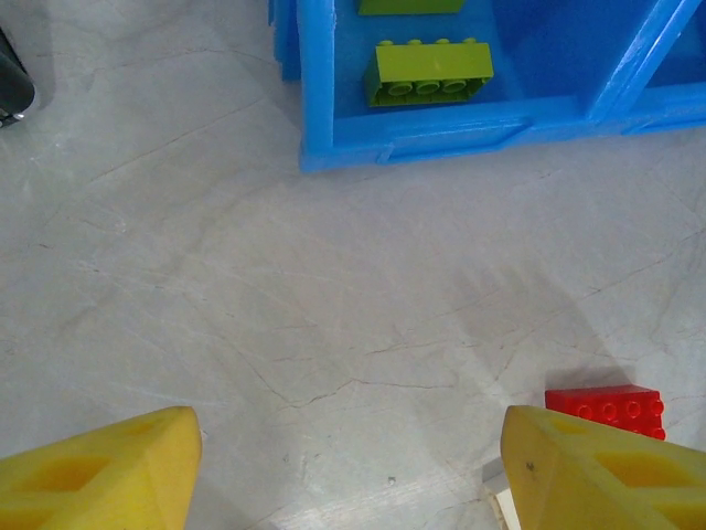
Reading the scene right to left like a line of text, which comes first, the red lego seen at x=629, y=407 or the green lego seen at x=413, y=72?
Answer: the red lego
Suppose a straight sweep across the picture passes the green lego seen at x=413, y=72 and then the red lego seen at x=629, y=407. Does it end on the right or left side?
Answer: right
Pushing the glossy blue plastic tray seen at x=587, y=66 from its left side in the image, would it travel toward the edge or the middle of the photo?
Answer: the edge
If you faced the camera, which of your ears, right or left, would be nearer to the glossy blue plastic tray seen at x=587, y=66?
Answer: left
